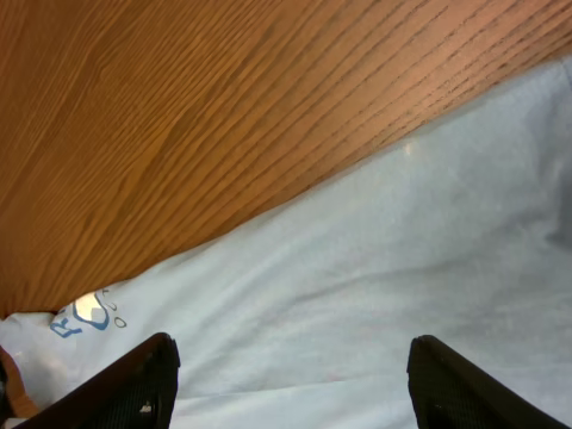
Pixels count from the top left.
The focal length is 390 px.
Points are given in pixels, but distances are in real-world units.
Measure the spot at <549, 38> to the spot at <262, 26>, straight line. A rough figure will do. Spell it out.
six inches
Where along the depth axis is the spot at <262, 26>, counting from the camera? A rough figure will do. Spell it out.
ten inches
Tell me the distance from the camera to the spot at <210, 280>. A rough figure will do. Spell it out.
thirteen inches
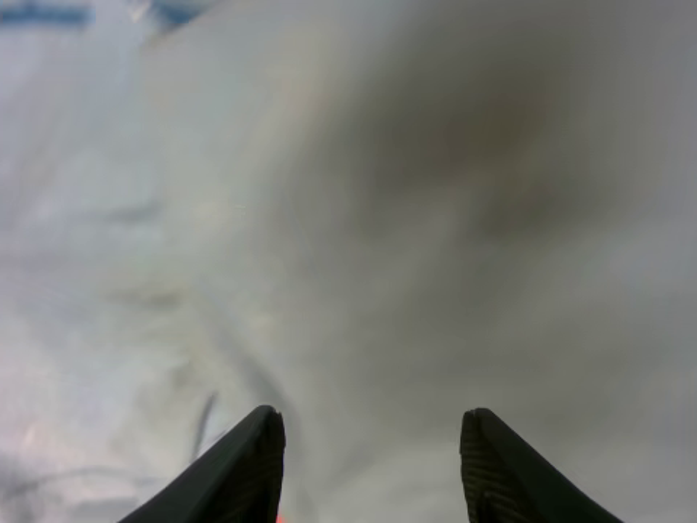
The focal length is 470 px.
Measure the spot at <108, 308> to the spot at <228, 26>, straight line. A rough figure will do. Spell it out.
five inches
Where along the depth axis is the spot at <167, 273>, counting from the camera? A rough figure will do. Spell it out.
seven inches
Tell me the distance from the camera to the spot at <108, 308>. A rough figure will do. Spell it out.
eight inches
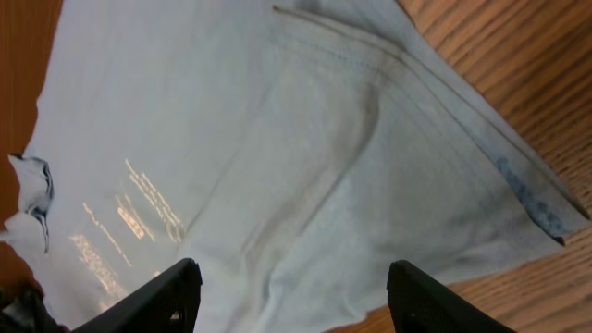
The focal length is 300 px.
Measure the spot at <202, 308> to the spot at <276, 108>, straight line. A rough figure will do. Spell it out.
nine inches
Where along the depth axis is the spot at <506, 96>, counting from the camera? A rough figure will do. Spell it out.
five inches
Tell me the distance from the camera to the spot at <383, 18>. A rough figure will do. Spell it out.
six inches
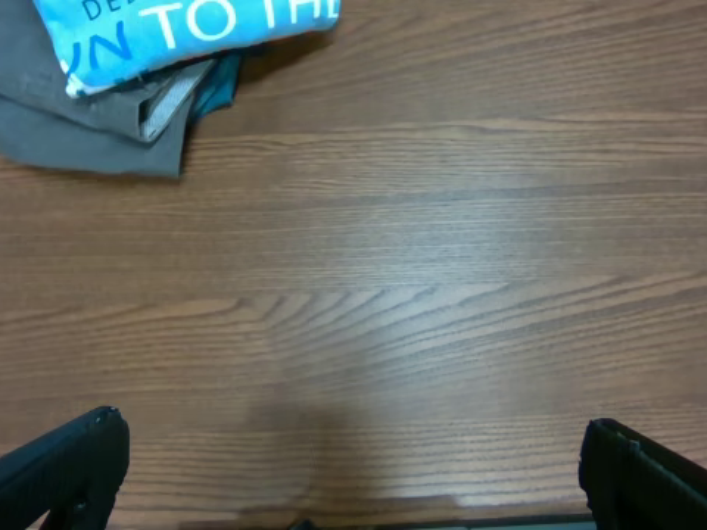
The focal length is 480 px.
Measure the spot at <233, 395> to the spot at <282, 323>, straight line. A rough figure will do. Spell it out.
three inches
Where along the depth axis is the spot at <533, 376>, counting from the camera? A rough figure will do. Spell it out.
seventeen inches
Tell me the distance from the camera to the spot at <464, 415>. A rough figure will do. Spell it out.
seventeen inches
